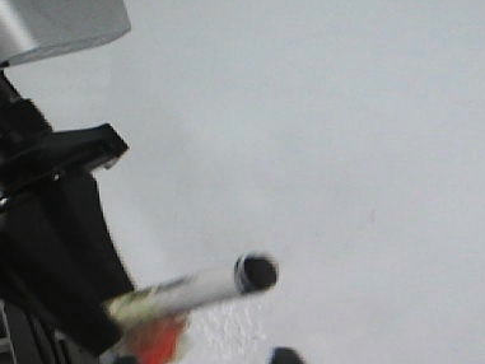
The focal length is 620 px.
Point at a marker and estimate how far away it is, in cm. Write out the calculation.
Pixel: (252, 274)
Endpoints: (110, 314), (276, 266)
Size in pixels = √((276 − 110)² + (314 − 266)²) = 173 px
True size ≈ 7.3 cm
Distance = focal length × true size / size in pixels = 620 × 7.3 / 173 = 26.2 cm
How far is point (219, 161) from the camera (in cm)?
51.1
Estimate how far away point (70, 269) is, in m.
0.26
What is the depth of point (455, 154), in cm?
40.7
